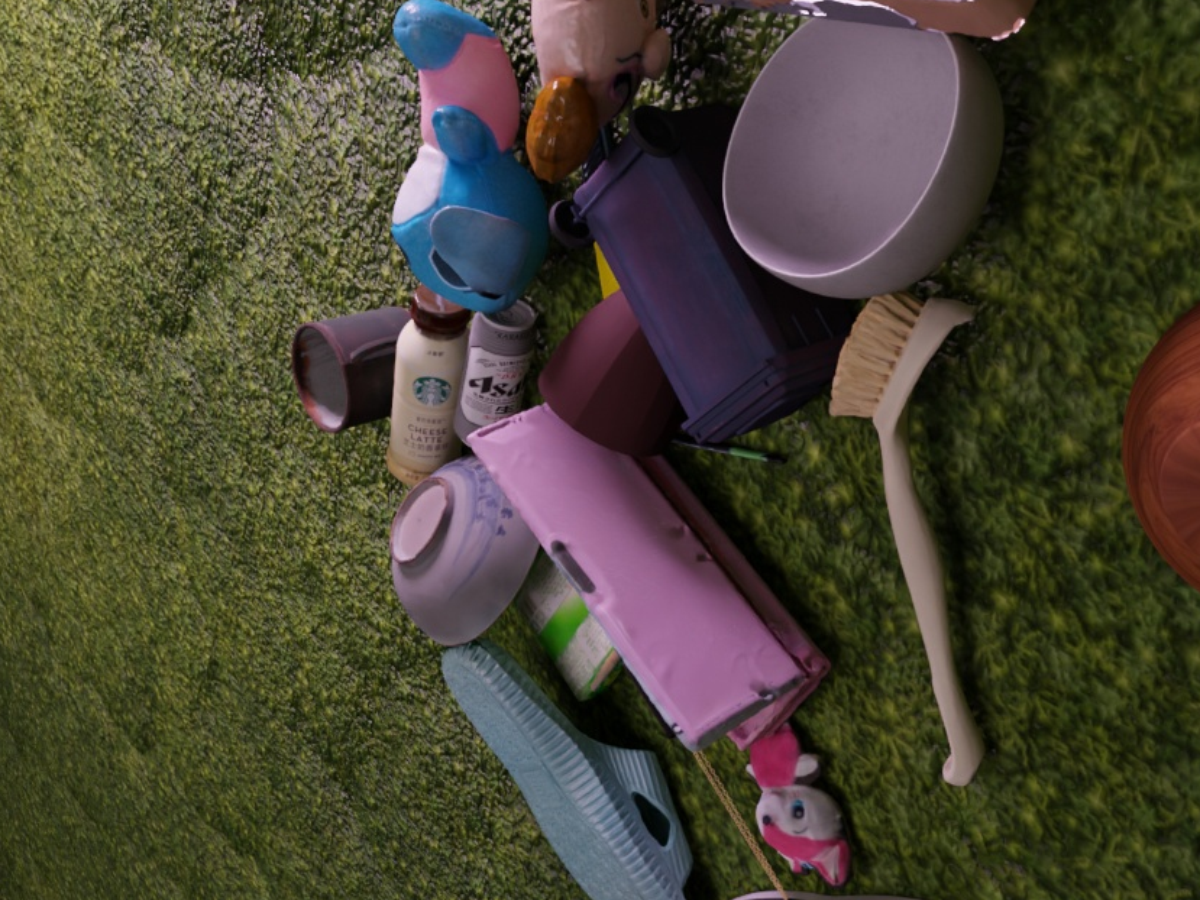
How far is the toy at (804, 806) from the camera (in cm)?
80.2
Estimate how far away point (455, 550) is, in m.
0.900
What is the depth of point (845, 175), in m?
0.573
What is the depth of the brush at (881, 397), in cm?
66.3
